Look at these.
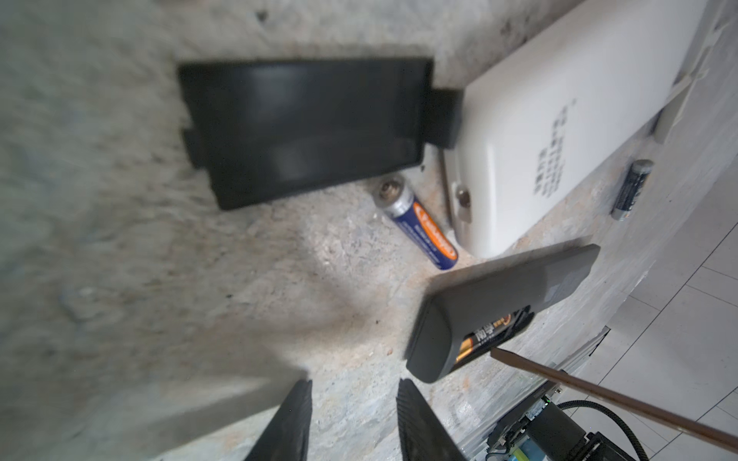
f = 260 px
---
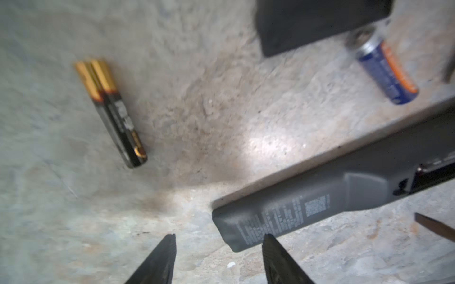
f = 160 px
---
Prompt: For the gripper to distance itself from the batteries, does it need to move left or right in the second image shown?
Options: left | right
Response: right

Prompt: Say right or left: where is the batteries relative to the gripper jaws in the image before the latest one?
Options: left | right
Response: right

